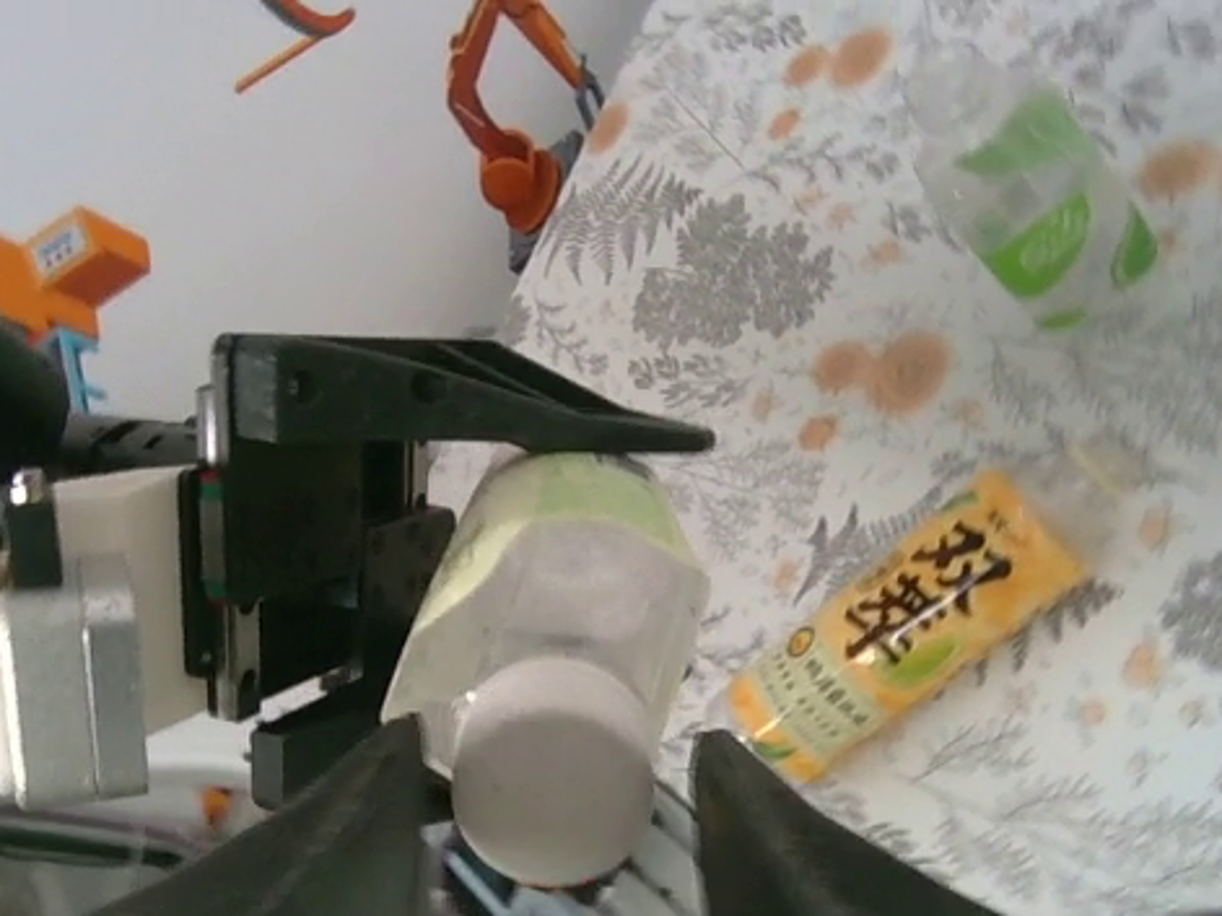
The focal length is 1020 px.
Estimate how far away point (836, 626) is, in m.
0.45
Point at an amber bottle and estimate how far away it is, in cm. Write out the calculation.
Location: (917, 626)
Opposite edges: (892, 547), (978, 658)
Size in the image = sqrt((978 - 892)**2 + (658 - 547)**2) = 140 px
Actual size ~ 5.9 cm
Distance from the camera = focal length * actual size / size in the image = 1020 * 5.9 / 140 = 43.0 cm
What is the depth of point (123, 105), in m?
0.65
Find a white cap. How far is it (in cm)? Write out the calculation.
Location: (546, 769)
Opposite edges: (552, 655), (552, 888)
Size in the image = 888 - 655 = 233 px
Actual size ~ 3.4 cm
Distance from the camera = focal length * actual size / size in the image = 1020 * 3.4 / 233 = 14.9 cm
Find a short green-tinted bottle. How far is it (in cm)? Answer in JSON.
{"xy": [1033, 206], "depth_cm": 38.6}
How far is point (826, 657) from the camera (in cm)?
44.7
